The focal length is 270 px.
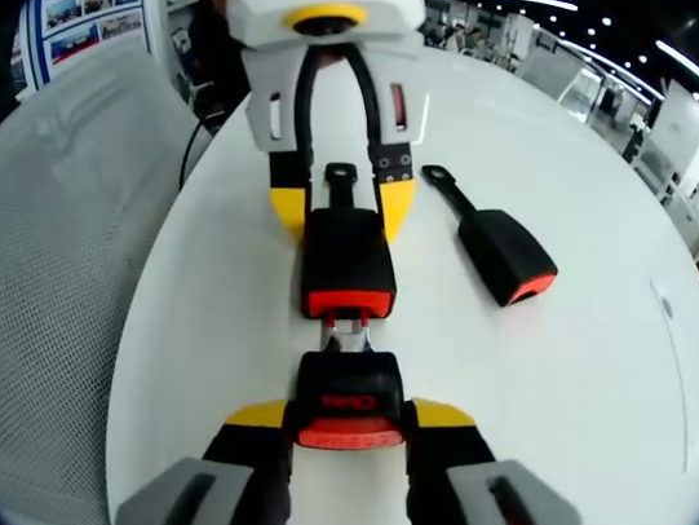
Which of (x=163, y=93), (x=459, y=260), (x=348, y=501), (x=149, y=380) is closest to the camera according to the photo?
(x=348, y=501)

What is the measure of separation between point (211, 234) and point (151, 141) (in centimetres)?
14.9

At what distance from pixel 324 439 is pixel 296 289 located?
0.308 feet

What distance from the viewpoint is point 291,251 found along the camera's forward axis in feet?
0.588

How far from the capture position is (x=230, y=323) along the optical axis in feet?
0.475

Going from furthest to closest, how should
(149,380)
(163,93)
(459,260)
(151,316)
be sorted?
1. (163,93)
2. (459,260)
3. (151,316)
4. (149,380)

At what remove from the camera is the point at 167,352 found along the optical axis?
129 millimetres

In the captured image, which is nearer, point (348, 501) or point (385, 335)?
point (348, 501)

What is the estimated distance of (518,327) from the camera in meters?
0.152

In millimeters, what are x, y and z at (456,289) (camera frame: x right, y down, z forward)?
(70, 16, 168)

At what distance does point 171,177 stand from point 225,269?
16.2cm

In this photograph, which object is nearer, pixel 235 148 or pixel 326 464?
pixel 326 464

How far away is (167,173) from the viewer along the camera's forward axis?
23.3 cm

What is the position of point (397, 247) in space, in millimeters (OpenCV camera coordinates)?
(33, -10, 186)

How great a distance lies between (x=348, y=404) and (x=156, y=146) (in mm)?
295

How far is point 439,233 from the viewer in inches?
7.77

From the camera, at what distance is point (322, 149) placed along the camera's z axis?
263mm

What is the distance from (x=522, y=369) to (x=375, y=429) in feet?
0.359

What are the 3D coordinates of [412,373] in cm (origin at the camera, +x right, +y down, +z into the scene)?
(3.4, 5.8, 13.4)

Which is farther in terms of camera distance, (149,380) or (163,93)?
(163,93)

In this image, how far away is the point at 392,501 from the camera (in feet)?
0.301

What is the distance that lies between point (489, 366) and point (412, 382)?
4.9cm

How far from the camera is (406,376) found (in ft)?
0.435
